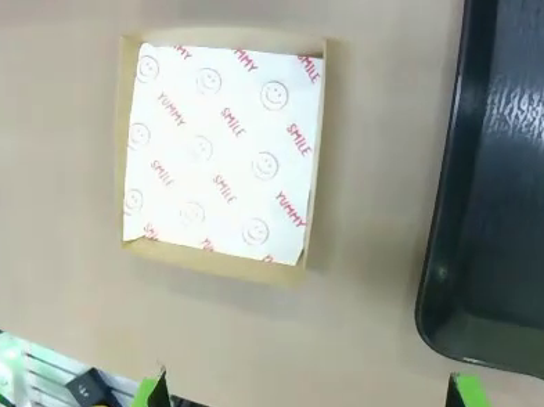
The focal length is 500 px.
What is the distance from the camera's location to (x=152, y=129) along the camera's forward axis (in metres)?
0.33

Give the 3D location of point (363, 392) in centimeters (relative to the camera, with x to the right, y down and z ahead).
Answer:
(6.3, 13.1, 32.8)

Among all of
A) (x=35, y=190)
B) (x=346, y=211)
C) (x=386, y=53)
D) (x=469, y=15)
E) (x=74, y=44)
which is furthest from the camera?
(x=35, y=190)

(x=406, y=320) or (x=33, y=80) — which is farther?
(x=33, y=80)

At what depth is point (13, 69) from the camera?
36.9 cm

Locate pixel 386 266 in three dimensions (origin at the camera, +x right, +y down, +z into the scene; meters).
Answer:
(0.071, 0.039, 0.303)

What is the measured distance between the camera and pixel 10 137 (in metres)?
0.39

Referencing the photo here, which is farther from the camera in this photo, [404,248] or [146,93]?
[146,93]

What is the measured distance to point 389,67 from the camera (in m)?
0.28

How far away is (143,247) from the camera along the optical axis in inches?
13.14

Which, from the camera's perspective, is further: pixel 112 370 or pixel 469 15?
pixel 112 370

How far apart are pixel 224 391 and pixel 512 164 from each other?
0.26 metres

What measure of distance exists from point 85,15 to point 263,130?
0.16m

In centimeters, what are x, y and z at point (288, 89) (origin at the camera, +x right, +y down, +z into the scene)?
(1.0, -6.9, 29.9)

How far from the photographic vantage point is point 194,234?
337 mm

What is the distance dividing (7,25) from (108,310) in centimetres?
25.4

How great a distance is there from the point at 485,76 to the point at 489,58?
0.01 m

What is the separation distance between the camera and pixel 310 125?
30.0 centimetres

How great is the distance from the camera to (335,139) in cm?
29.7

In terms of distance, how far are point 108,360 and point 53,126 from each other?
20.0 cm

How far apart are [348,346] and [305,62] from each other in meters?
0.19

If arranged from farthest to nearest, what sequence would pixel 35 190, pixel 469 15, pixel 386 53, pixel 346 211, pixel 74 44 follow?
pixel 35 190
pixel 74 44
pixel 346 211
pixel 386 53
pixel 469 15

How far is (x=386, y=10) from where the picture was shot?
269 mm
